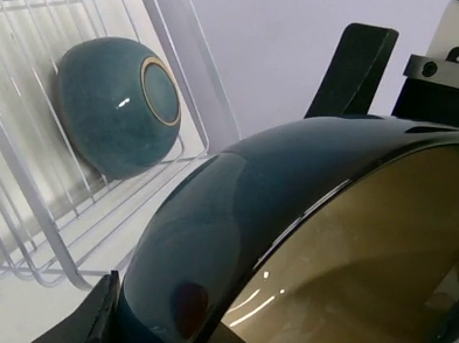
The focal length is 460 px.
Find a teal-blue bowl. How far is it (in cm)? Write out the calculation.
Location: (120, 111)
Edge pixels: (97, 39), (141, 172)
Apparent size = sqrt((141 - 97)**2 + (172 - 39)**2) = 140 px
Physical size ~ 12.9 cm
Depth = focal length * physical size / apparent size = 460 * 12.9 / 140 = 42.4 cm
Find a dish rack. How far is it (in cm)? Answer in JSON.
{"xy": [69, 223], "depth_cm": 42.1}
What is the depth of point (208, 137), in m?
0.718
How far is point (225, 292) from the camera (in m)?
0.094
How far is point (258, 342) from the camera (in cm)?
16.5
